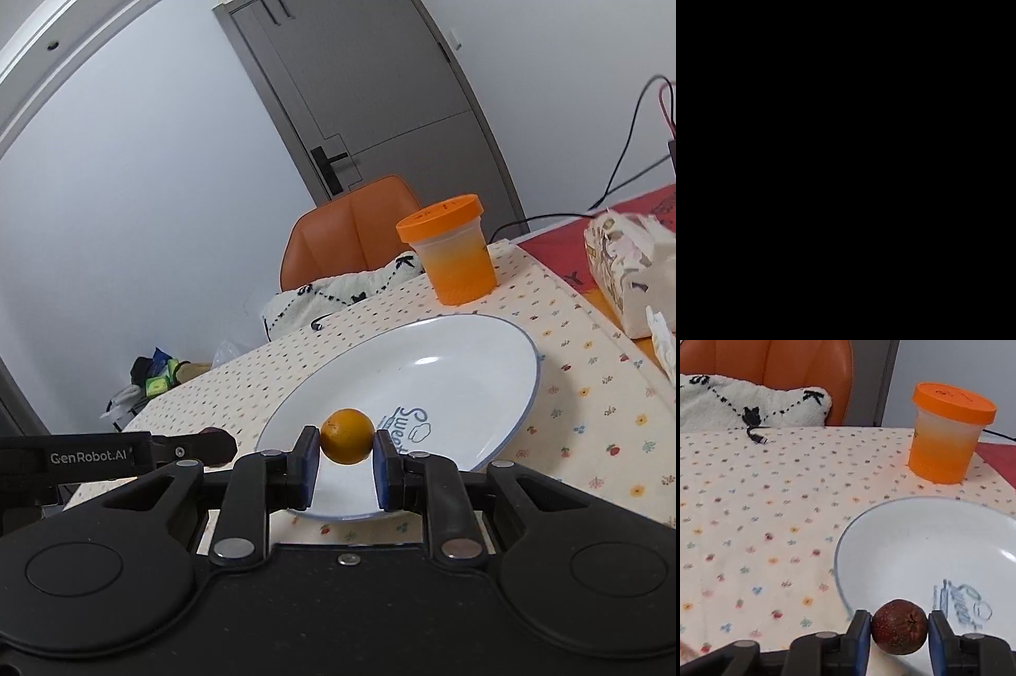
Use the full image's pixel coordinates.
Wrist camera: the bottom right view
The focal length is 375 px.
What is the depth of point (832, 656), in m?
0.101
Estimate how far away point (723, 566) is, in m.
0.265
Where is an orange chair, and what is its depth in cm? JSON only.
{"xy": [769, 356], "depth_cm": 82.0}
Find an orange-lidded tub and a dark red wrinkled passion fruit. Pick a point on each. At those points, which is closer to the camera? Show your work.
Orange-lidded tub: at (948, 431), depth ≈ 41.8 cm
Dark red wrinkled passion fruit: at (899, 631), depth ≈ 14.1 cm
Depths: 14.1 < 41.8
Closer: dark red wrinkled passion fruit
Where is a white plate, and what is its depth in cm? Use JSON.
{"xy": [905, 547], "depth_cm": 31.4}
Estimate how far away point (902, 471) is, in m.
0.463
